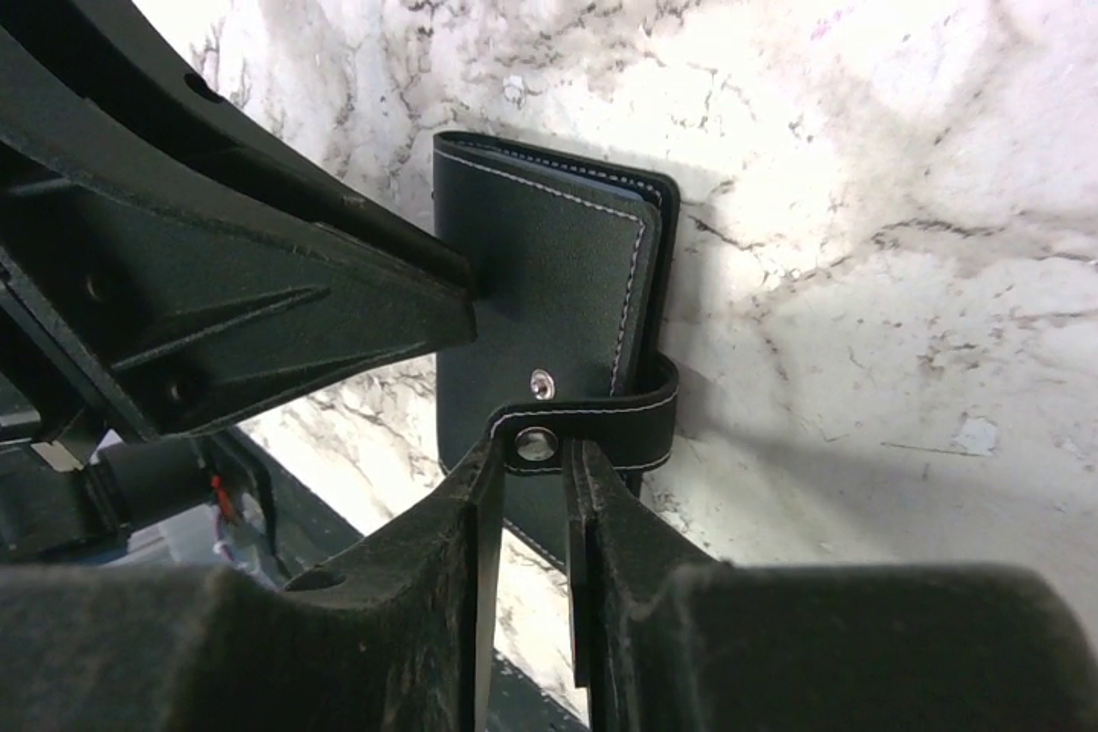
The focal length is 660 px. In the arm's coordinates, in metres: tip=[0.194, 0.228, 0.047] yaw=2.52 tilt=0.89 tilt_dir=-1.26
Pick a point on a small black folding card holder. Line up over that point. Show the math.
Small black folding card holder: pixel (558, 221)
Where the gripper would land: (535, 452)
Error right in the image: about -0.012 m, after correcting for the viewing angle (in raw pixels, the point is right of the landing spot)
Error up in the image: about 0.047 m
Image right, in the arm's axes = (cos(yaw), sin(yaw)) = (cos(2.52), sin(2.52)) = (-0.813, 0.582)
Image up, in the arm's axes = (-sin(yaw), cos(yaw)) = (-0.582, -0.813)
Move = error right * image right + error up * image up = -0.012 * (-0.813, 0.582) + 0.047 * (-0.582, -0.813) = (-0.018, -0.045) m
Goal = tip + move = (0.194, 0.228) + (-0.018, -0.045) = (0.176, 0.183) m
Distance to move = sqrt((-0.018)^2 + (-0.045)^2) = 0.048 m
Lined up already (within 0.02 m)? 0.048 >= 0.02, so no
